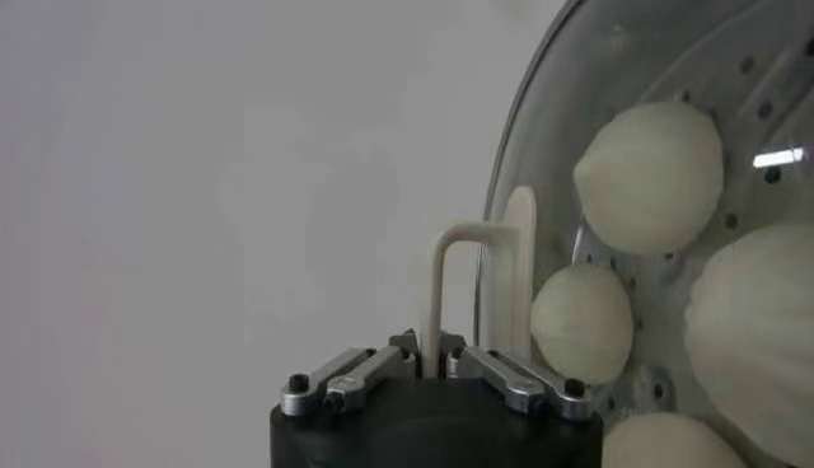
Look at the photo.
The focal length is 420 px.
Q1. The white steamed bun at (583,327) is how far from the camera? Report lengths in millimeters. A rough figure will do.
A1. Roughly 246 mm.

